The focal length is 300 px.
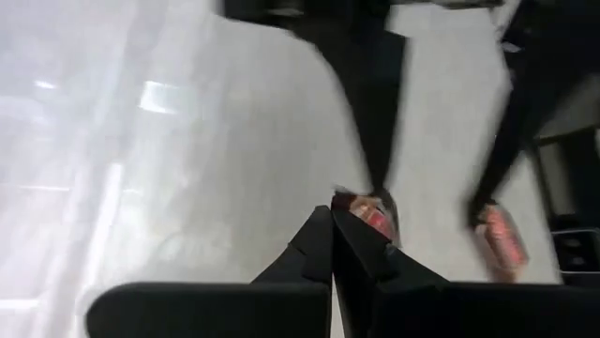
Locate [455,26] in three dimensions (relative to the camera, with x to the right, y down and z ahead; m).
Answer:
(0.205, -0.195, 0.404)

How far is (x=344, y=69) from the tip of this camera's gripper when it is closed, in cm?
5.8

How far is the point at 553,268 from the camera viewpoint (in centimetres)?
32.2

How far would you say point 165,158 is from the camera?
200mm

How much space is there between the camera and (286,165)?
0.236 meters

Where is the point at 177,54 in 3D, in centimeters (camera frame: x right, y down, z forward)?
(-9.4, -8.8, 22.8)

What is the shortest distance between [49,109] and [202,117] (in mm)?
90

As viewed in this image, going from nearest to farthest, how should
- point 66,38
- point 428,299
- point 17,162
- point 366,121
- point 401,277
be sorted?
point 428,299 < point 401,277 < point 366,121 < point 17,162 < point 66,38

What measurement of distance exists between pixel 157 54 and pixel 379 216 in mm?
199

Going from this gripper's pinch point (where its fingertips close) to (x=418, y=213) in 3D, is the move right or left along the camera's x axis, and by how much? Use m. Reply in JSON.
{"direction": "right", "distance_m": 0.095}

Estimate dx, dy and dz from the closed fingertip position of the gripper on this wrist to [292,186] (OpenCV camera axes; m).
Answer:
(-0.017, -0.008, 0.123)

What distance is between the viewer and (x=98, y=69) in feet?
0.659

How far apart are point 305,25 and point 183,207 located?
0.139m

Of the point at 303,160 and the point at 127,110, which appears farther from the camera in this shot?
the point at 303,160

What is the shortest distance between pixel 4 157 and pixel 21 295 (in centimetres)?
7.5

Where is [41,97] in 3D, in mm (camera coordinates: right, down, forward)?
(-158, -46, 182)

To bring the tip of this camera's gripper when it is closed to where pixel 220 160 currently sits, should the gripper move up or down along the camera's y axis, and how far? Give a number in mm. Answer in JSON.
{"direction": "up", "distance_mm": 28}

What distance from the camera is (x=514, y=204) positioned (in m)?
0.330

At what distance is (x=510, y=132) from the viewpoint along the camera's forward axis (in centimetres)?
8.9

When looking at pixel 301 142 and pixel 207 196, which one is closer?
pixel 207 196

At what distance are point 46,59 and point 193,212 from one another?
0.438 feet

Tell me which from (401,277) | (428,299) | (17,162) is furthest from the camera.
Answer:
(17,162)

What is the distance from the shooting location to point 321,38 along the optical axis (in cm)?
11.0

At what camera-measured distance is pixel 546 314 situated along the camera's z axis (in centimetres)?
3.5

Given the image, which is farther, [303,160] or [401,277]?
[303,160]

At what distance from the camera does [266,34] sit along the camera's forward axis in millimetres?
269

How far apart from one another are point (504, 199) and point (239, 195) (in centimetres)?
28.7
